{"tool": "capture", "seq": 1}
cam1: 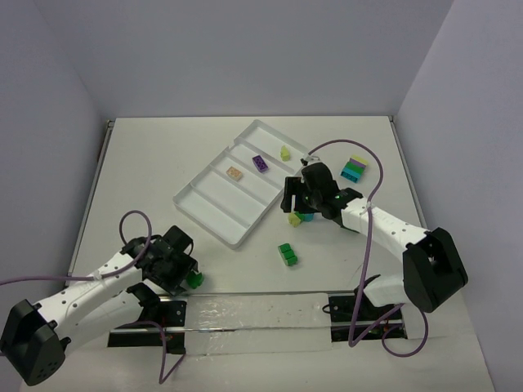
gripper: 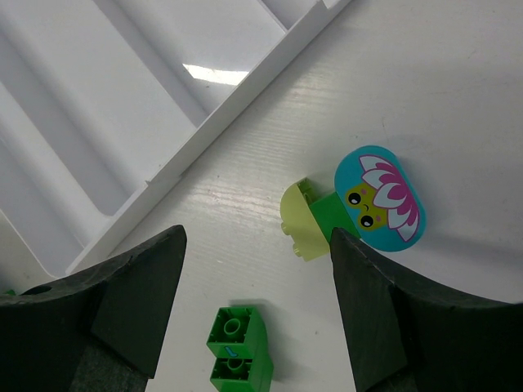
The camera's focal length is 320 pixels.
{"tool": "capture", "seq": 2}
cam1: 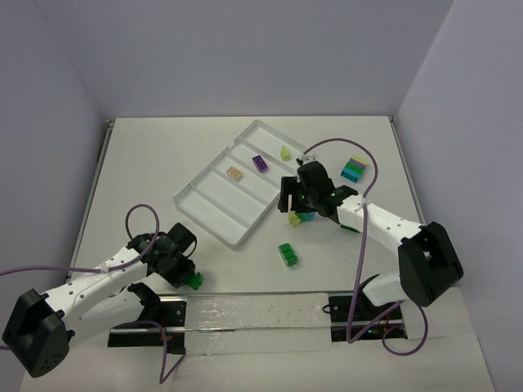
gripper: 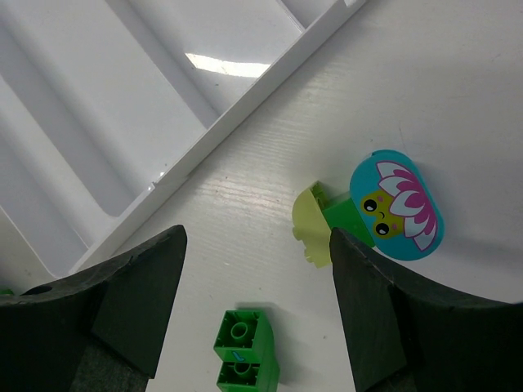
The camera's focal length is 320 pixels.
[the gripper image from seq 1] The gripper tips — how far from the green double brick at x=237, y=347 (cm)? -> 11.9 cm
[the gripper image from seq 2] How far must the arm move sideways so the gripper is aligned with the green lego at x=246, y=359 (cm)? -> Left 1.0 cm
